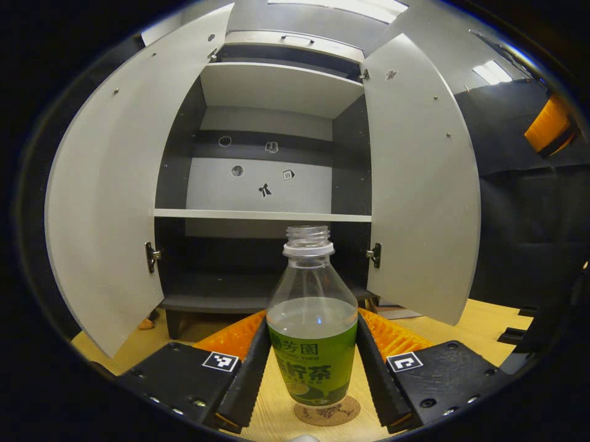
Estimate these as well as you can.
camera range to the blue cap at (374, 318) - blue cap not found
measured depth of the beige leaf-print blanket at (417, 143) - beige leaf-print blanket not found
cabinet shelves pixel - (263, 215)
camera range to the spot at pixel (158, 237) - 32 cm
